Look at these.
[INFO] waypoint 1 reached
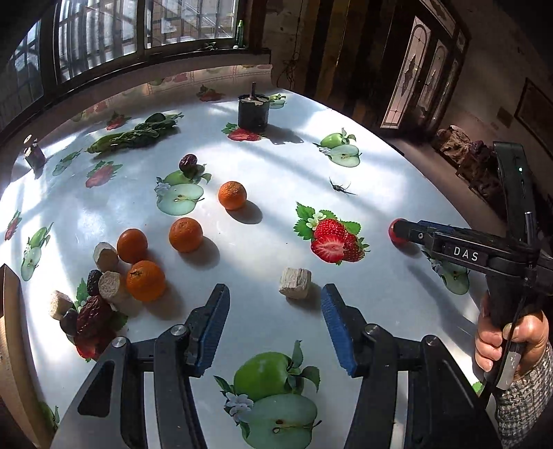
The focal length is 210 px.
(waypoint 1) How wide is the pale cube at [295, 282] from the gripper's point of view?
Somewhere near 2.6 centimeters.
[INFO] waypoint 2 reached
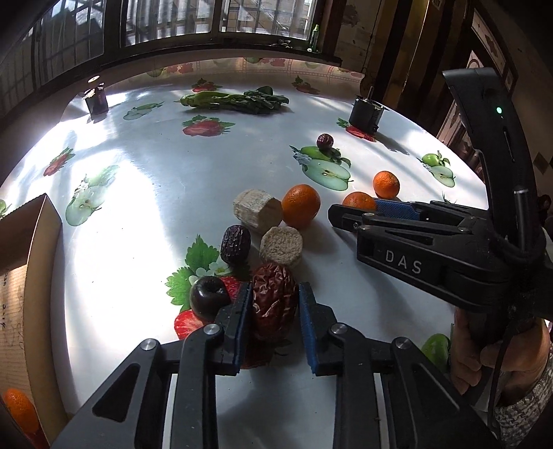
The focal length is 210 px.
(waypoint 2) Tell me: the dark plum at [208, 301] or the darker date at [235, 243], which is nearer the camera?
The dark plum sits closer.
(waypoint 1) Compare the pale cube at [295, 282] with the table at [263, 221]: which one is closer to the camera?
Closer: the pale cube
